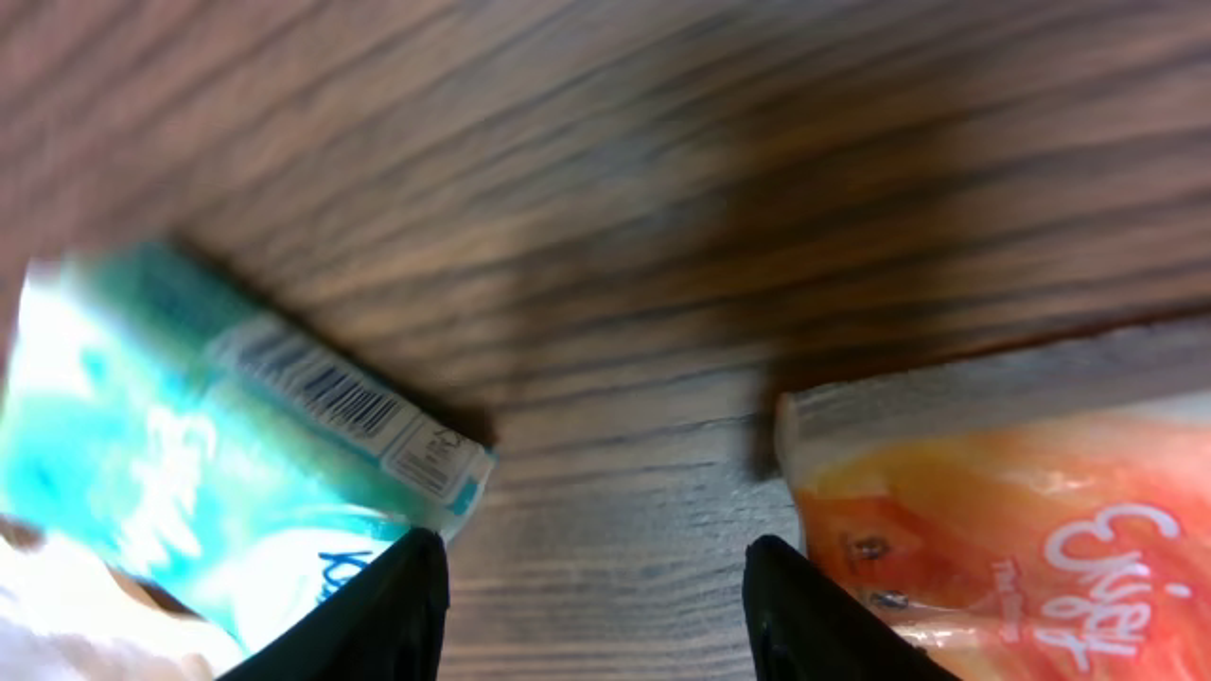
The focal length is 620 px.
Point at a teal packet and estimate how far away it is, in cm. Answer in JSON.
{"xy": [212, 451], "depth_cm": 10.3}
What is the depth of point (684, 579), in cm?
12.0
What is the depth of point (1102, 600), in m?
0.095
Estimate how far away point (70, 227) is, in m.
0.117
